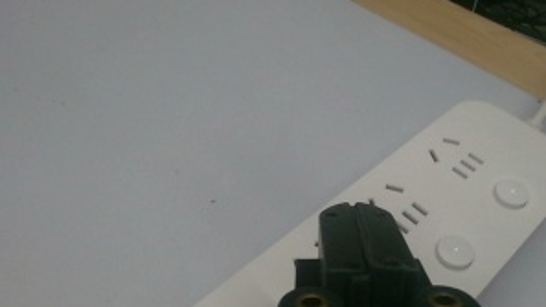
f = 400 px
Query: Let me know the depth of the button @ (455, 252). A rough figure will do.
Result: 15 centimetres
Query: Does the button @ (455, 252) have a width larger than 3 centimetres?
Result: No
